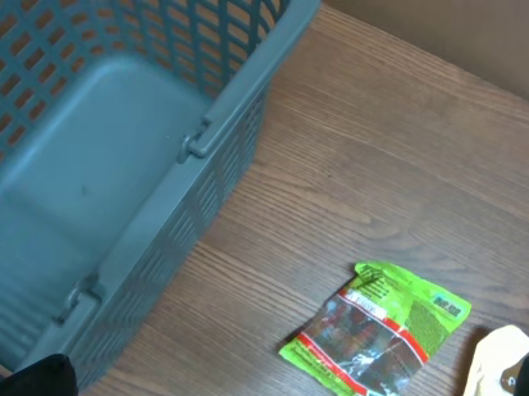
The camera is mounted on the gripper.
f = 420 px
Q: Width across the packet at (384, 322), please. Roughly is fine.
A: Probably around 12 centimetres.
